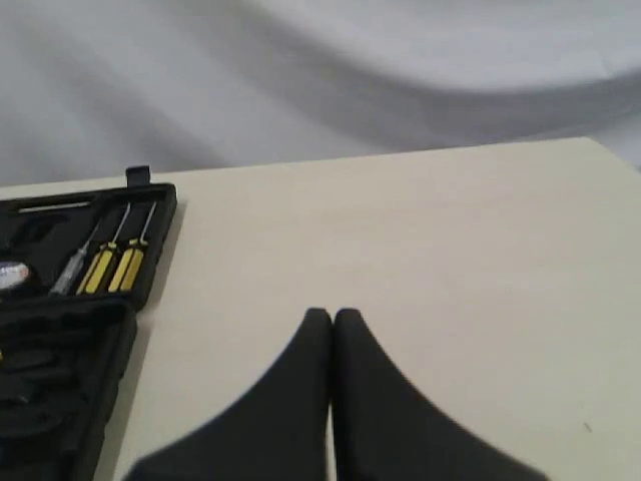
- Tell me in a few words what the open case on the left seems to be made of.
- Black plastic
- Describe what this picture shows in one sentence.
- A black case holding yellow-handled tools sits open at the left of a pale, mostly empty tabletop, with a light grey sheet-like backdrop behind it and dark gripper fingers in the foreground.
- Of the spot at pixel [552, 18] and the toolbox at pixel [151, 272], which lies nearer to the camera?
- the toolbox at pixel [151, 272]
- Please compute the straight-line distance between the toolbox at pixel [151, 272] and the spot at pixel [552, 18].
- 821 millimeters
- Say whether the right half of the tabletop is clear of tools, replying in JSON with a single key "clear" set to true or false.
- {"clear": true}
